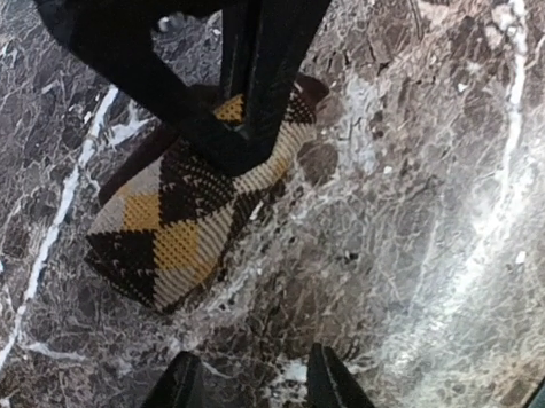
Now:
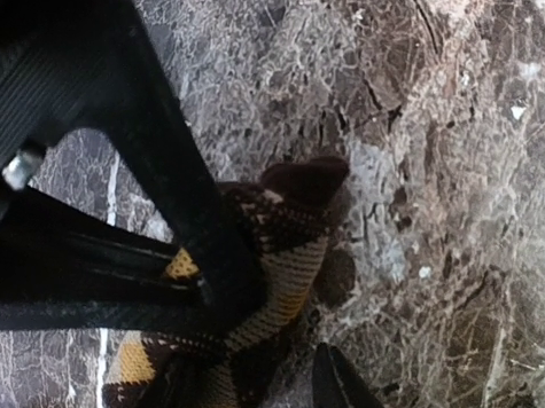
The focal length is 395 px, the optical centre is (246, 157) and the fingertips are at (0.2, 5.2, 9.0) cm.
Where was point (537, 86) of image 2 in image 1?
[476, 77]
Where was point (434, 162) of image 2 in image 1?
[404, 101]
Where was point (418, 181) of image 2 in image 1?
[392, 110]
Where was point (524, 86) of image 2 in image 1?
[468, 74]
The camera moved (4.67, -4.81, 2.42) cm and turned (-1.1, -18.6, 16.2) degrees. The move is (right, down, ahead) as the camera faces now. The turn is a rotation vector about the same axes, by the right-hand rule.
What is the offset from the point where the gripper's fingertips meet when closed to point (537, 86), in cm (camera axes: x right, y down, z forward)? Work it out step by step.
Match in image 1: (476, 77)
Lens distortion: too large to triangulate
Depth by eye ≈ 8.0 cm
Right of the camera ≈ 7.3 cm
Down from the camera ≈ -1.8 cm
From the fingertips = (right, down, depth) − fingertips = (7.3, -1.8, 8.0) − (0.2, 5.2, 9.0) = (7.1, -7.0, -1.0) cm
Would closing now pinch that exact spot? no
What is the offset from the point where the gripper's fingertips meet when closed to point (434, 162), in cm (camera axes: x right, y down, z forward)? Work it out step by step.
Match in image 1: (404, 101)
Lens distortion: significant, but it mostly cancels in the depth
Corrected for the turn = (404, 101) rotated by (1.1, 18.6, -16.2) degrees = (551, 9)
Disparity in y = 9 − 162 = -153 px
Pixels from centre = 9 − 157 = -148 px
Depth = (focal length × move down − pixels from centre × move ahead) ÷ disparity = (395 × (-4.81) − (-148) × 2.42) ÷ (-153) = (-1899.95 − (-358.16)) ÷ (-153) = -1541.79 ÷ (-153) = 10.1 cm
Right of the camera ≈ 5.2 cm
Down from the camera ≈ 0.1 cm
From the fingertips = (right, down, depth) − fingertips = (5.2, 0.1, 10.1) − (0.2, 5.2, 9.0) = (5.0, -5.1, 1.1) cm
Would closing now pinch that exact spot? no
